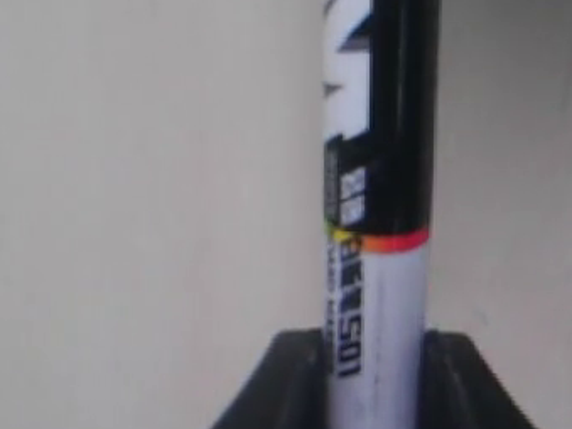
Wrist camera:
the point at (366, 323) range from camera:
102mm
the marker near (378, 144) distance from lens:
94mm
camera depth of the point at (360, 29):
91mm
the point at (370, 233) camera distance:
99mm
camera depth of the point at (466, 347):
109mm
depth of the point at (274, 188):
168mm
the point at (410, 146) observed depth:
95mm
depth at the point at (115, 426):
211mm
